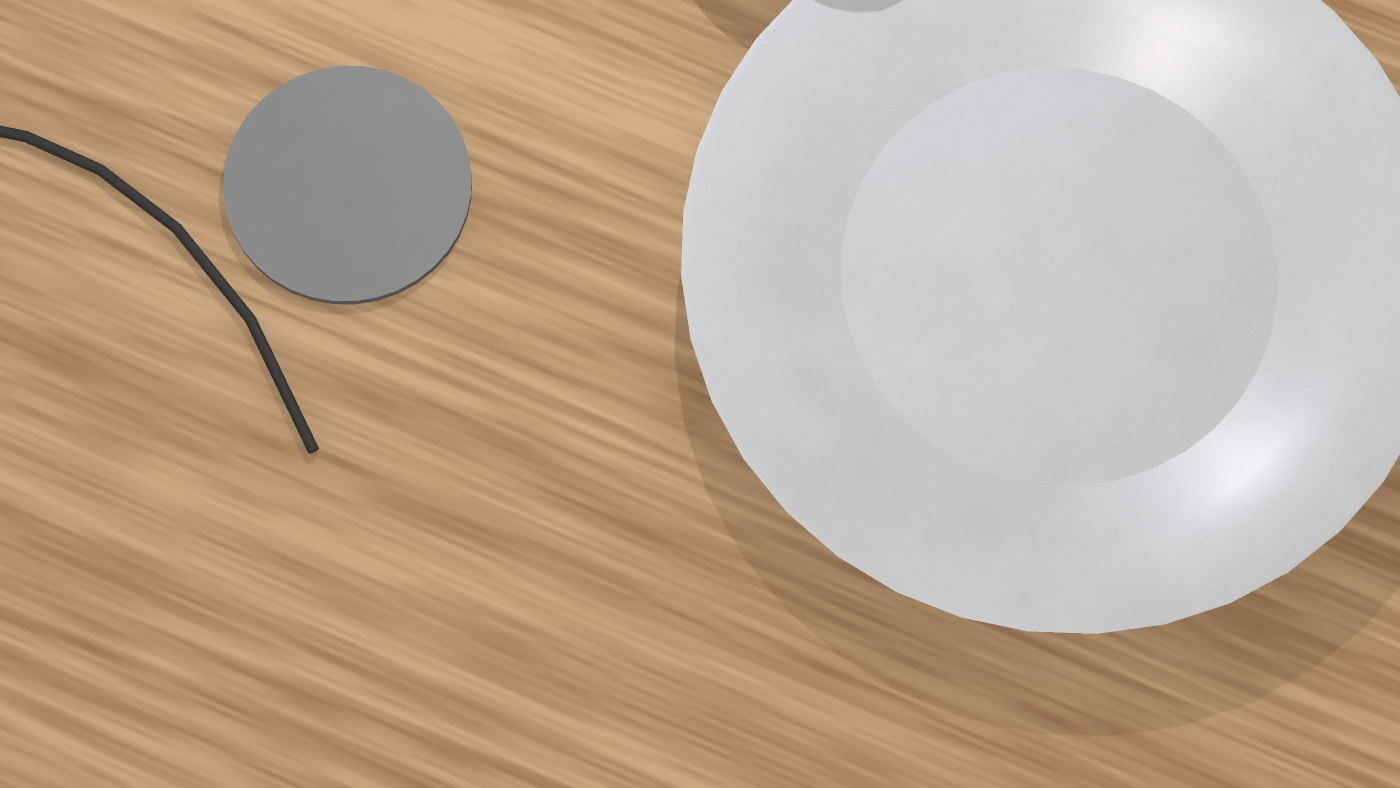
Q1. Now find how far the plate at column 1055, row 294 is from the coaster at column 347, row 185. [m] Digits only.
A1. 0.25

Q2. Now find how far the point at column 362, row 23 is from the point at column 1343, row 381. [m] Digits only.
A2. 0.37

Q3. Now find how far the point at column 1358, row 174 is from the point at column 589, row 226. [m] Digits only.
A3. 0.27

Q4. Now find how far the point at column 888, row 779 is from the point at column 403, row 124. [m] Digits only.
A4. 0.29

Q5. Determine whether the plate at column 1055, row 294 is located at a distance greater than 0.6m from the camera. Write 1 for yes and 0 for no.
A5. 1

